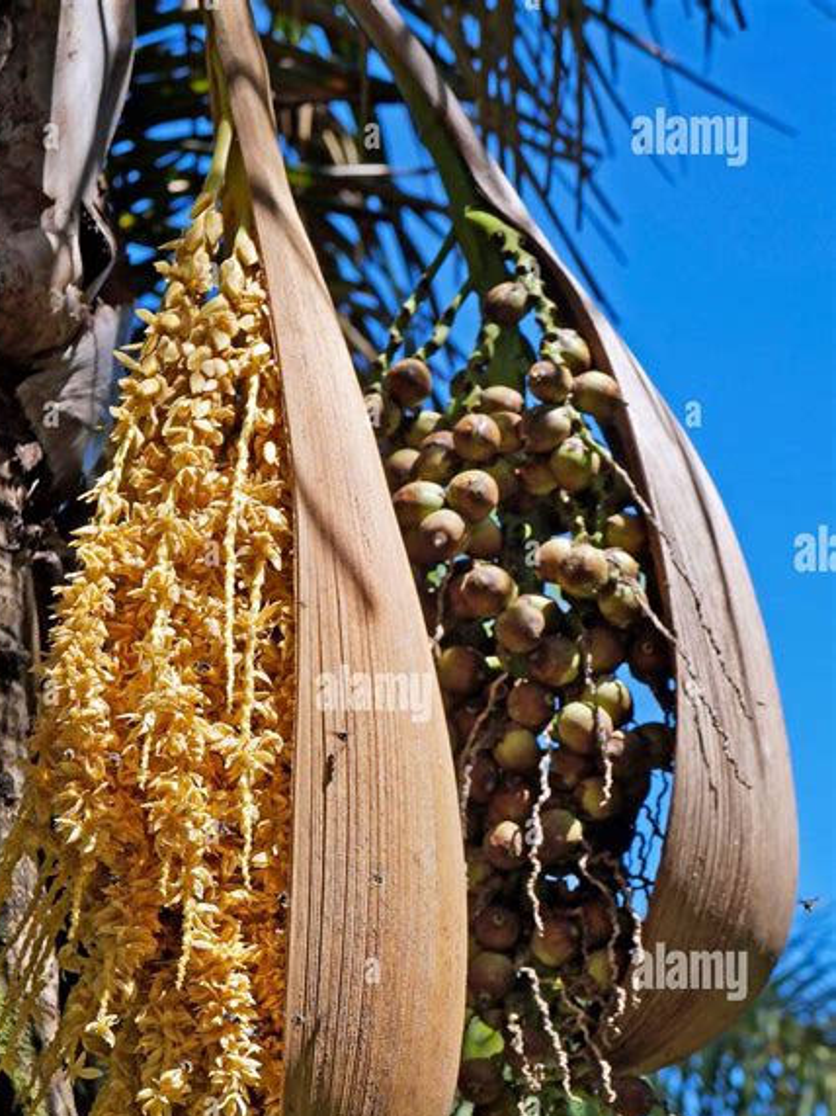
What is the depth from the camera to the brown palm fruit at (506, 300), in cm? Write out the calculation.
Edges: (483, 304), (529, 304)
Physical span parallel to the image plane ~ 3.6 cm
Span in the image = 529 - 483 = 46 px
Focal length ~ 1800 px
Depth = focal length * physical span / span in the image = 1800 * 3.6 / 46 = 140.9 cm
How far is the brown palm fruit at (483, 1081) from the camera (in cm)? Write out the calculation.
Edges: (480, 1058), (480, 1105)
Physical span parallel to the image plane ~ 3.5 cm
Span in the image = 1105 - 1058 = 47 px
Depth = focal length * physical span / span in the image = 1800 * 3.5 / 47 = 134.0 cm
